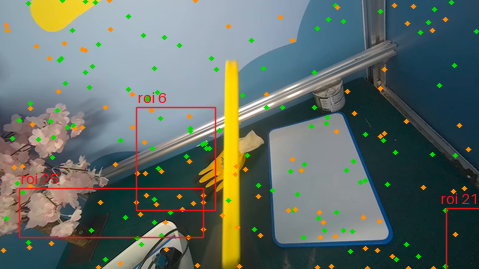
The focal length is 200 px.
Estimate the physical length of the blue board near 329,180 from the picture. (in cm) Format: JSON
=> {"value_cm": 31.1}
